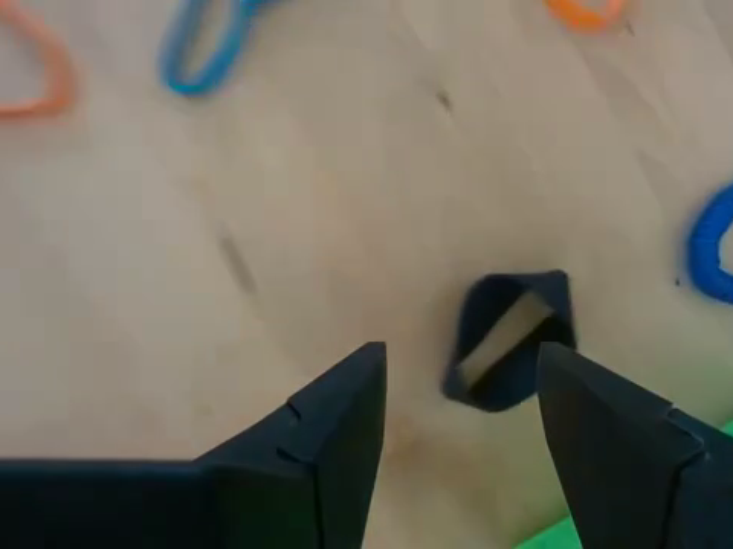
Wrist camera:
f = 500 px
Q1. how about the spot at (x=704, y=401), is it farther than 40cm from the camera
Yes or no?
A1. No.

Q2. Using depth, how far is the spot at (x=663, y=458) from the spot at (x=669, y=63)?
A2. 16.0cm.

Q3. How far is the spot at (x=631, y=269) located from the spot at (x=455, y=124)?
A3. 8.1cm.

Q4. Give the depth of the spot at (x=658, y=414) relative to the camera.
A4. 6.7cm.

